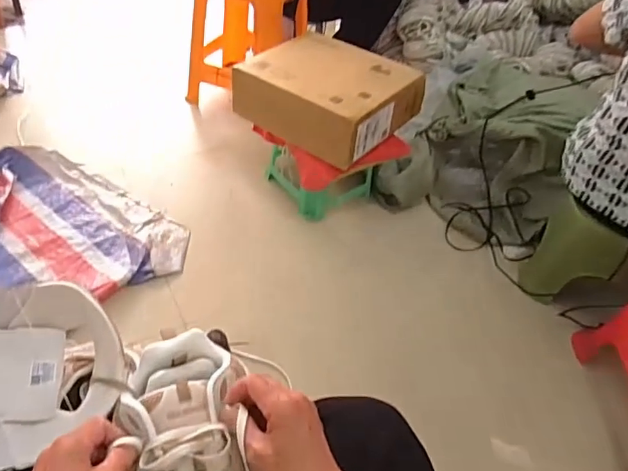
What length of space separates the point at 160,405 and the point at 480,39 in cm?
215.6

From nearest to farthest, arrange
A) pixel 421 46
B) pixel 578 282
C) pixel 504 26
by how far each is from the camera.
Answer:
pixel 578 282 → pixel 421 46 → pixel 504 26

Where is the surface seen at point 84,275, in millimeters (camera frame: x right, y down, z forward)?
(-559, 97, 1100)

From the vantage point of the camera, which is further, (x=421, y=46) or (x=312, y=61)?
(x=421, y=46)

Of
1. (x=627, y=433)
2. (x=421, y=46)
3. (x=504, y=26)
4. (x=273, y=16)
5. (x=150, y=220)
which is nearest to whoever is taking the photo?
(x=627, y=433)

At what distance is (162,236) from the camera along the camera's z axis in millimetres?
1209

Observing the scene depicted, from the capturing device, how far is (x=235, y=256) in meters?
1.19

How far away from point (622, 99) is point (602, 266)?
0.34 metres

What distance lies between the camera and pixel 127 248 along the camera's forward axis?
1.16 meters

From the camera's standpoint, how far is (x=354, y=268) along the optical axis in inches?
44.06

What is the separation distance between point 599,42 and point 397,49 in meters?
0.98

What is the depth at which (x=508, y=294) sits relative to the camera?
1129 mm

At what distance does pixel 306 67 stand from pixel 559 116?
2.692 feet

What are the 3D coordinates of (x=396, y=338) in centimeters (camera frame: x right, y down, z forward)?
(16.4, 20.9, 104.0)

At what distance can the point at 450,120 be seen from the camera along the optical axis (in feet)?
4.97

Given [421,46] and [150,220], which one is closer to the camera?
[150,220]

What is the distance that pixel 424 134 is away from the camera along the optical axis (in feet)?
5.00

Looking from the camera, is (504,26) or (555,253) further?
(504,26)

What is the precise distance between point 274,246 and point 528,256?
642 millimetres

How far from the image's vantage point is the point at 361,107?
111.0 cm

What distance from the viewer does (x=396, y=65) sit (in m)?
1.26

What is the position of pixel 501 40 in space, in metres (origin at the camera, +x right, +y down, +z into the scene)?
(0.801, -0.858, 2.114)

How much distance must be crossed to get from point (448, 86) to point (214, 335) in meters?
1.15
